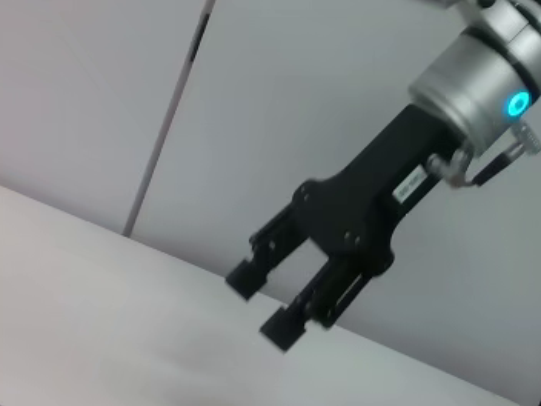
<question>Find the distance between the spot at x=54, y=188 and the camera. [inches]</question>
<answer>32.2 in</answer>
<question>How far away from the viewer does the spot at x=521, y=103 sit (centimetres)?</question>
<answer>50.7 cm</answer>
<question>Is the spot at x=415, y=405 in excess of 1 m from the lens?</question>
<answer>no</answer>
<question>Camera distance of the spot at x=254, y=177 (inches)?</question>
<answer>31.2 in</answer>
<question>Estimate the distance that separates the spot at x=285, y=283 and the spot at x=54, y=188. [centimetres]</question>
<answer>21.3 cm</answer>
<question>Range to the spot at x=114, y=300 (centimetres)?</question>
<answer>69.2 cm</answer>
